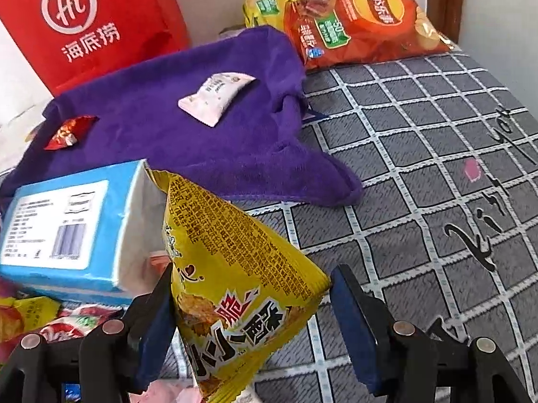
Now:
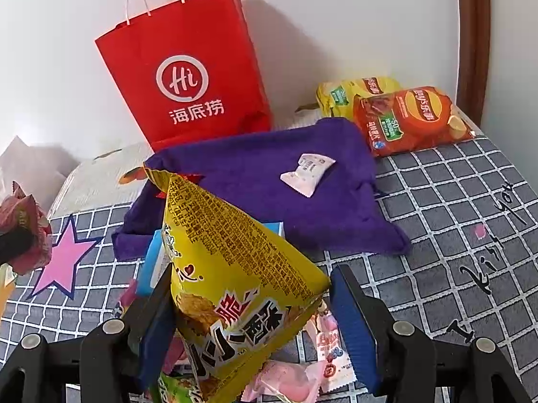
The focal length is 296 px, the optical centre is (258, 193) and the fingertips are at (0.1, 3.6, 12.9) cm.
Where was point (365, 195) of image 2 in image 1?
[288, 114]
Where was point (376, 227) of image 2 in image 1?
[304, 163]
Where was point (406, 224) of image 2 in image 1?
[354, 158]
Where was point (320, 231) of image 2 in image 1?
[225, 173]
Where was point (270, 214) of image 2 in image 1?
[165, 157]
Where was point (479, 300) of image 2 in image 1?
[478, 281]
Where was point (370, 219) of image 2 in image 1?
[295, 149]
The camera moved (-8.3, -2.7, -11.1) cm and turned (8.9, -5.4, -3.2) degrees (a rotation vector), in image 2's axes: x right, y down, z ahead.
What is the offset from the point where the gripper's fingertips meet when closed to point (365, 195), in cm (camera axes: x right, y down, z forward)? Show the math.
Match in image 1: (288, 114)
Lens distortion: too large to triangulate
Estimated depth ≈ 33.8 cm
Right of the camera ≈ 12.9 cm
Down from the camera ≈ 0.2 cm
From the fingertips = (right, down, depth) − fingertips = (12.9, 0.2, 33.8) − (0.1, 3.6, 12.9) = (12.8, -3.4, 20.9) cm
Between the fingers? no
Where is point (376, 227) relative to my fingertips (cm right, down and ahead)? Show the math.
Match in image 1: (304, 163)
Lens distortion: too large to triangulate
Estimated depth ≈ 30.2 cm
Right of the camera ≈ 12.8 cm
Down from the camera ≈ 3.7 cm
From the fingertips = (right, down, depth) − fingertips = (12.8, 3.7, 30.2) − (0.1, 3.6, 12.9) = (12.7, 0.1, 17.3) cm
Between the fingers? no
